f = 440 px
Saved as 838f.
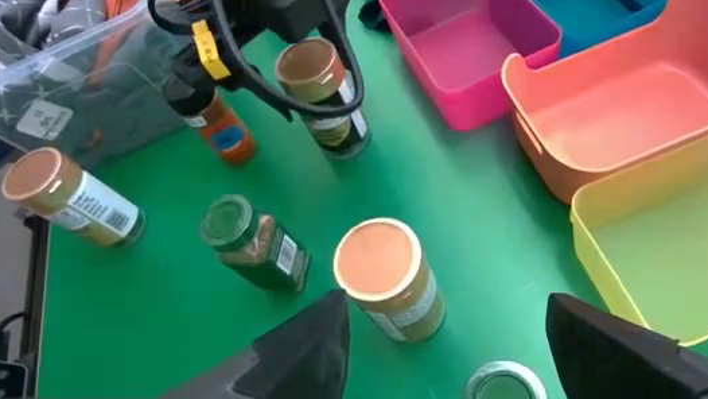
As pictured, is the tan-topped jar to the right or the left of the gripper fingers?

left

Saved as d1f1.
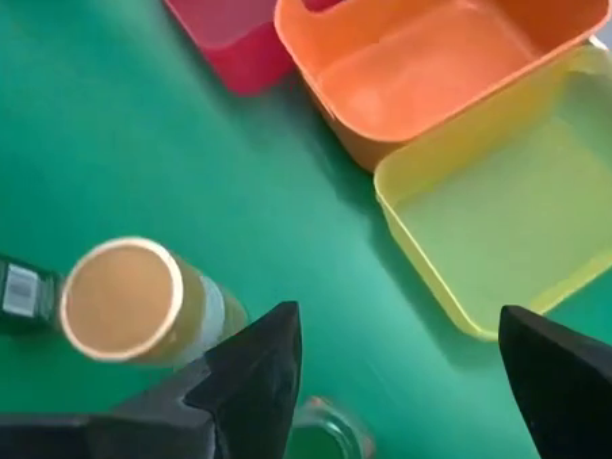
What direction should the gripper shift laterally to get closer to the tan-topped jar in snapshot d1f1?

left

